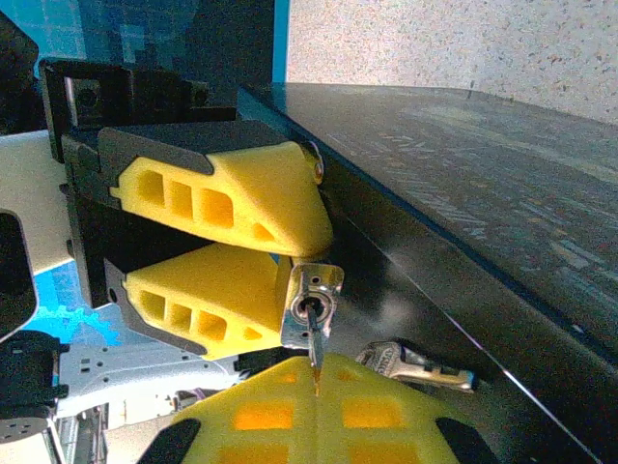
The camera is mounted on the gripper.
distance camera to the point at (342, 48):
448 mm
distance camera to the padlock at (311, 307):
105 mm
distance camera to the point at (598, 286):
68 mm
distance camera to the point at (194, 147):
105 mm
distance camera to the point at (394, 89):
237 mm
